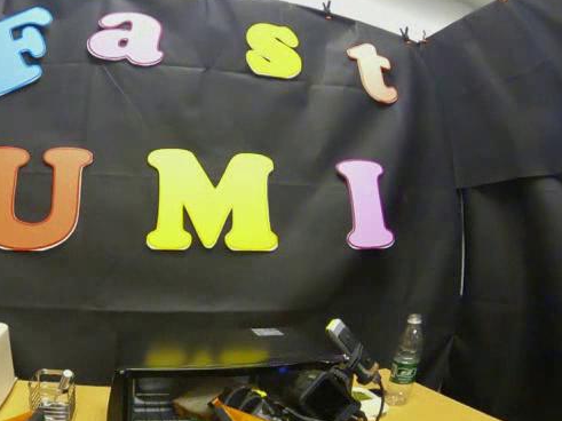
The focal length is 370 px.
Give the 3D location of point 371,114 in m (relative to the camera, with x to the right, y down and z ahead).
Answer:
(0.309, -0.339, 1.115)

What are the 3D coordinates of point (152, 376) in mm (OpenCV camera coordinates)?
(-129, 208, 344)

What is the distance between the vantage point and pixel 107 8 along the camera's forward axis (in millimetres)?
841

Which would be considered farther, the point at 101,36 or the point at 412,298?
the point at 412,298

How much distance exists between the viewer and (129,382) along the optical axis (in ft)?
1.094

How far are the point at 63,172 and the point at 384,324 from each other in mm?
969

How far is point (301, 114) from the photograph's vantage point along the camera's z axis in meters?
1.029

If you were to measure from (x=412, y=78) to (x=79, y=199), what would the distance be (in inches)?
46.97

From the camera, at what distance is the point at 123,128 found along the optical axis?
0.808 meters

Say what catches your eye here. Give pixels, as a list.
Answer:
- small glass holder (55,396)
- sandwich (197,402)
- water bottle (406,357)

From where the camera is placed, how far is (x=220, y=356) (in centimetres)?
42.3

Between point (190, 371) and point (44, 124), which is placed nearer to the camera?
point (190, 371)

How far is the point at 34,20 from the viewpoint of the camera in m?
0.747

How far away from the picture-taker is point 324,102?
105.4 centimetres

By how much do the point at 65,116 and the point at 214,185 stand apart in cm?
41.7

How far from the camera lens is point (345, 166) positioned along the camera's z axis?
1016 millimetres

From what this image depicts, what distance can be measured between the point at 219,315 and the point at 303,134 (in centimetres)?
59.0

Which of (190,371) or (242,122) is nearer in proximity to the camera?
(190,371)
